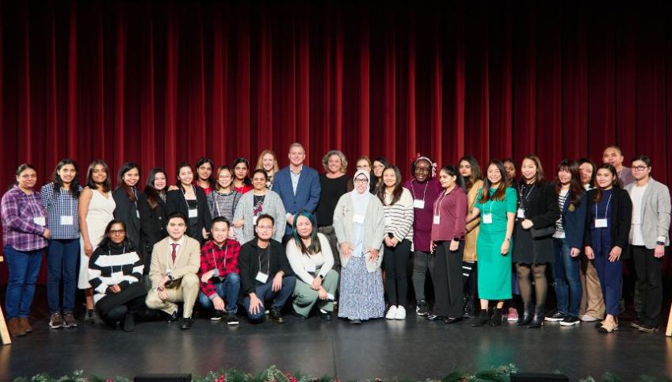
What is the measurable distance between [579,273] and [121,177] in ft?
12.5

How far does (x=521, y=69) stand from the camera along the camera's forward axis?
278 inches

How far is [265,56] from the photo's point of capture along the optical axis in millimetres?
6871

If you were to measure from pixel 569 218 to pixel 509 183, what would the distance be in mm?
524

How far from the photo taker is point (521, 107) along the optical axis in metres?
7.05

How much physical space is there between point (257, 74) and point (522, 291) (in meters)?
4.01

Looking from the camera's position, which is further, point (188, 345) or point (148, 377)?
point (188, 345)

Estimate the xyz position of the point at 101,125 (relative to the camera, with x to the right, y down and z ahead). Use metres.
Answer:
(-2.67, -0.75, 6.62)

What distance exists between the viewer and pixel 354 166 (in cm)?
713

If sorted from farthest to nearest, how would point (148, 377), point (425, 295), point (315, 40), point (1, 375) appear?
point (315, 40) → point (425, 295) → point (1, 375) → point (148, 377)

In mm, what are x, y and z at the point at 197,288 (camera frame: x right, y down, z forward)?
(-1093, 767, 4586)

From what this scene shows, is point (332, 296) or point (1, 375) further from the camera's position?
point (332, 296)

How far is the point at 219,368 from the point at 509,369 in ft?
5.43

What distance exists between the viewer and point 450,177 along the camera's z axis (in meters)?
4.68

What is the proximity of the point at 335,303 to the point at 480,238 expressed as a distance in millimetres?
1443

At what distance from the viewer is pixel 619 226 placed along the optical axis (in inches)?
169

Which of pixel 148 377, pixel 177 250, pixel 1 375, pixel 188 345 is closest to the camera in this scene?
pixel 148 377

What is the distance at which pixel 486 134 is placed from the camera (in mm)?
7031

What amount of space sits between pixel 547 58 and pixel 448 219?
345cm

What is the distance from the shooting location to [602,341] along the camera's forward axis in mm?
4012

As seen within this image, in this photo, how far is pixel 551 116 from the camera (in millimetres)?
7000

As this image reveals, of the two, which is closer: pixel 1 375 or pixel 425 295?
pixel 1 375

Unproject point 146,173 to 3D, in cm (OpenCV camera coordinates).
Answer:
(-222, -20, 680)
